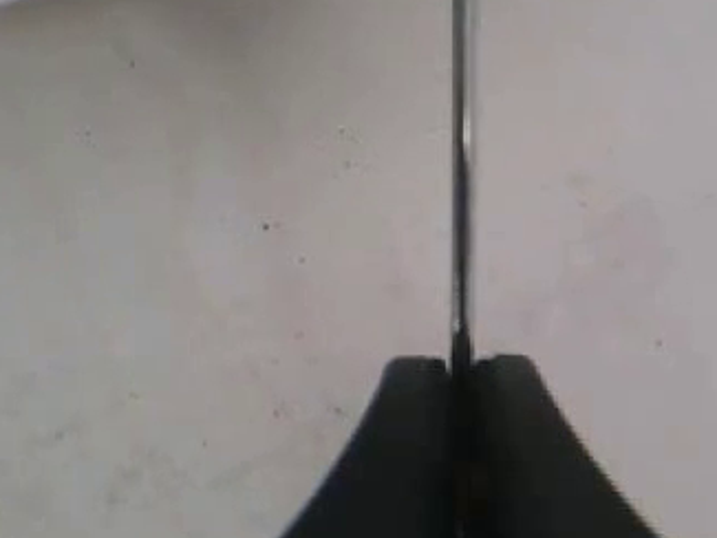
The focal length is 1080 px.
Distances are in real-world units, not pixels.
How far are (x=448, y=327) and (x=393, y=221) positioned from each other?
0.063 ft

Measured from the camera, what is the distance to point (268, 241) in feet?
0.575

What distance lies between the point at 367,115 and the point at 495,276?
0.034 metres

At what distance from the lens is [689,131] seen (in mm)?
183

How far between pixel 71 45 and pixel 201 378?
2.27 inches

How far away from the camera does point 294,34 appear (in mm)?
181

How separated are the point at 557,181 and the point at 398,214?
2.8 centimetres

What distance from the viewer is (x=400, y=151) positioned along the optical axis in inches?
7.05

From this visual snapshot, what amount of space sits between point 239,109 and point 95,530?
0.218 ft

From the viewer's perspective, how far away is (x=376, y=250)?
17.6cm

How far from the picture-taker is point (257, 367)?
0.566ft

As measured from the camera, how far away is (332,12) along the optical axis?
182 millimetres

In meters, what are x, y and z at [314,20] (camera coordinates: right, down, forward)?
(-0.008, -0.042, 0.181)

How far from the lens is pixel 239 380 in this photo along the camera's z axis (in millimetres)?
172

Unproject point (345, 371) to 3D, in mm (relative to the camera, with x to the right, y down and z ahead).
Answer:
(-2, 16, 173)

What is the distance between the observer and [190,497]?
16.9cm

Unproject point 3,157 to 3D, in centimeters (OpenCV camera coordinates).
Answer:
(-5.5, -1.8, 17.4)

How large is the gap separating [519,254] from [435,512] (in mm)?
94
